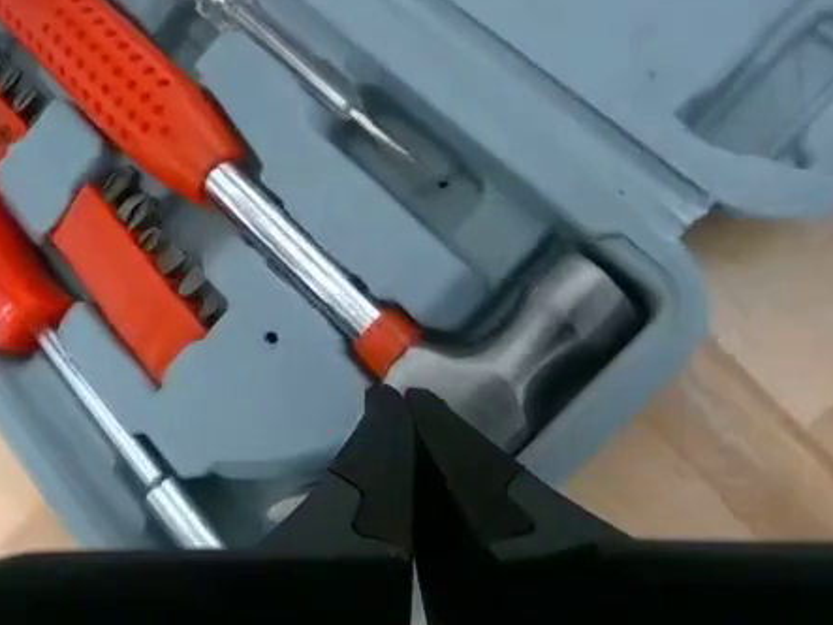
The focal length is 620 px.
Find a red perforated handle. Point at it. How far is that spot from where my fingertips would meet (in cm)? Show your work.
Where the fingertips would meet: at (414, 423), depth ≈ 10.9 cm
Red perforated handle: at (138, 96), depth ≈ 13.5 cm
Ahead = object depth - fingertip depth = 13.5 - 10.9 = 2.6 cm
Right of the fingertips ≈ -5.8 cm
Down from the fingertips ≈ -6.7 cm
Distance = sqrt(ahead^2 + right^2 + down^2) = sqrt(2.6^2 + (-5.8)^2 + (-6.7)^2) = 9.2 cm
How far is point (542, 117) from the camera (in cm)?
11.3
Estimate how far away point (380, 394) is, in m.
0.103
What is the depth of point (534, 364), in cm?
10.6
